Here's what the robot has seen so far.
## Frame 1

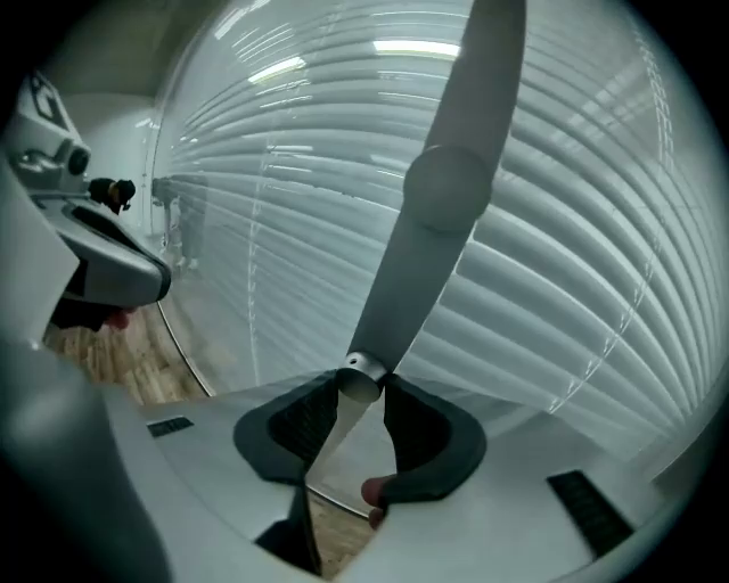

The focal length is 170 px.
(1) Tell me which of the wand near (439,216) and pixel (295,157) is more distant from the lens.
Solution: Pixel (295,157) is the farther one.
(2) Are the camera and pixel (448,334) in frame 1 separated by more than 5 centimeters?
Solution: Yes.
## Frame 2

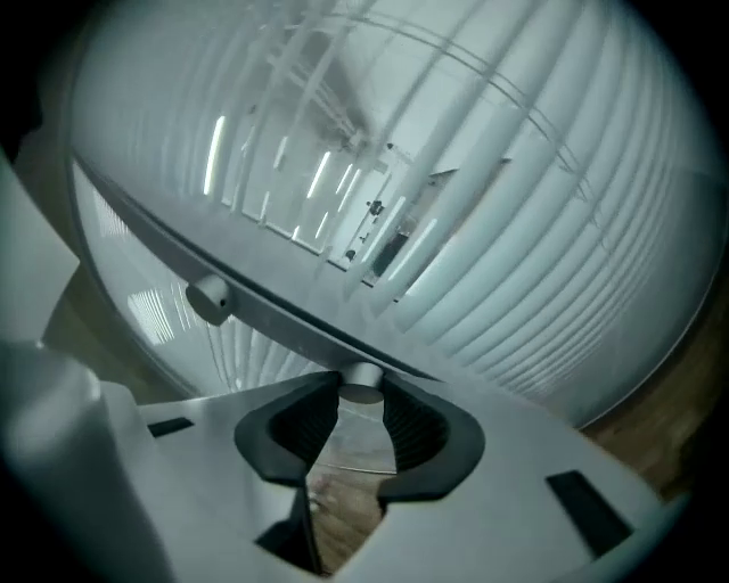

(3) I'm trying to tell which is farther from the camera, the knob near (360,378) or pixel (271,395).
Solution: The knob near (360,378) lies farther out.
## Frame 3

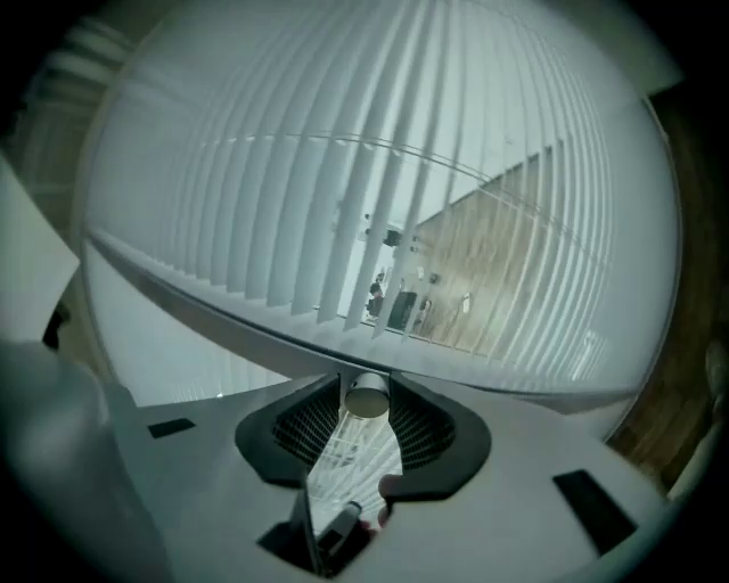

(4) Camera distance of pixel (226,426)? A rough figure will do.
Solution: It's 4 centimeters away.
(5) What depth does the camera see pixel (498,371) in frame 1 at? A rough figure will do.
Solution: Estimated at 10 centimeters.
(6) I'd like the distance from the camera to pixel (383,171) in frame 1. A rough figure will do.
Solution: Approximately 11 centimeters.
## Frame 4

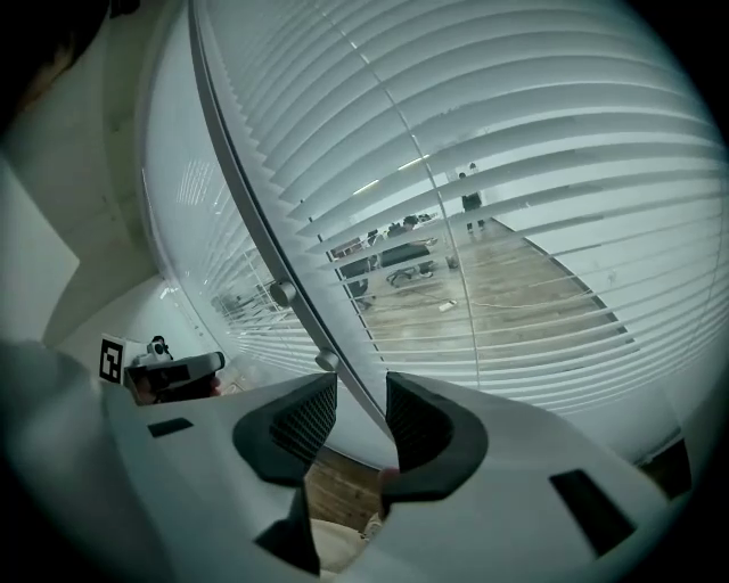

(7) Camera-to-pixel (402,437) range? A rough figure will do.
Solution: Around 7 centimeters.
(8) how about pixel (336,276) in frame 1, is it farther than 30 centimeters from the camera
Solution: No.
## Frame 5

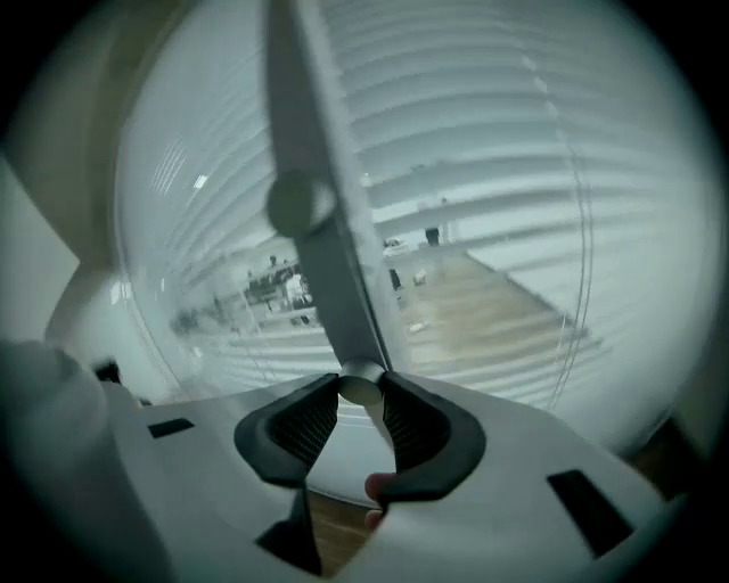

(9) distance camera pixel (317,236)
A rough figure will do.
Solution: 9 centimeters, roughly.
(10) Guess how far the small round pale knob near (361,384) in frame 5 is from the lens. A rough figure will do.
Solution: Its depth is about 9 centimeters.
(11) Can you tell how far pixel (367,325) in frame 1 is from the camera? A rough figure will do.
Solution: I'd estimate 10 centimeters.
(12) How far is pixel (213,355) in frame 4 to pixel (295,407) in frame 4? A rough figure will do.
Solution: I'd say 21 centimeters.
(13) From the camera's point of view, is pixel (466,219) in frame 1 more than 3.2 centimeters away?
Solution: Yes.
